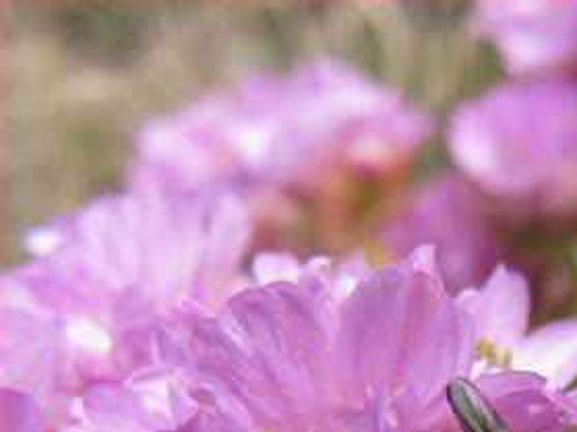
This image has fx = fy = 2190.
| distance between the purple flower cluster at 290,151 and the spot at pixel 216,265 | 5.1 centimetres |
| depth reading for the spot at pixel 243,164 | 14.6 centimetres |
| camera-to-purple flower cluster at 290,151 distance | 14.2 centimetres |
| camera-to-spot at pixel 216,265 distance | 9.1 centimetres |
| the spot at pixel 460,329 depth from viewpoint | 7.7 centimetres |
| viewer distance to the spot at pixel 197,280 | 9.1 centimetres |
